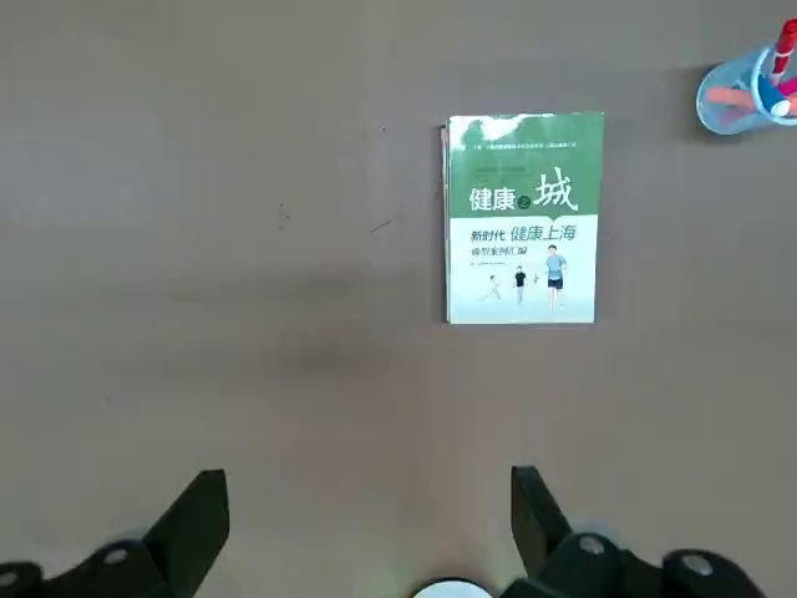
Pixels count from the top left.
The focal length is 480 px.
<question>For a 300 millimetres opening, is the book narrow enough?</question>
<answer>Yes.</answer>
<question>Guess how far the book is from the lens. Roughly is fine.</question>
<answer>549 millimetres.</answer>
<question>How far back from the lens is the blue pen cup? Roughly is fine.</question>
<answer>506 millimetres.</answer>
